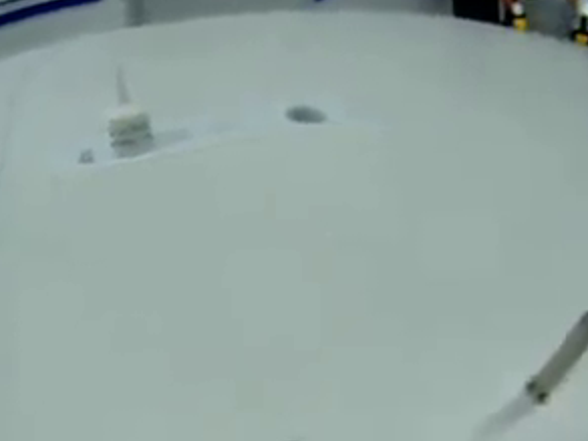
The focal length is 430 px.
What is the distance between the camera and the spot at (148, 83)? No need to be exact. Roughly 49 cm.
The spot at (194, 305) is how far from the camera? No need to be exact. Roughly 22 cm.
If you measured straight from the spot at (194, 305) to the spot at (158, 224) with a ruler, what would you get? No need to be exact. Roughly 8 cm.
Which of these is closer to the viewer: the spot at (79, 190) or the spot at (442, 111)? The spot at (79, 190).
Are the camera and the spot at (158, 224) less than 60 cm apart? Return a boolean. True
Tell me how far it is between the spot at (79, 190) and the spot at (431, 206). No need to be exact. Roughly 27 cm.
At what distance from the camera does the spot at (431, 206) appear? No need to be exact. Roughly 31 cm.
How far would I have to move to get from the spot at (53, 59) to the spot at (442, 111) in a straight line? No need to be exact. Roughly 63 cm.
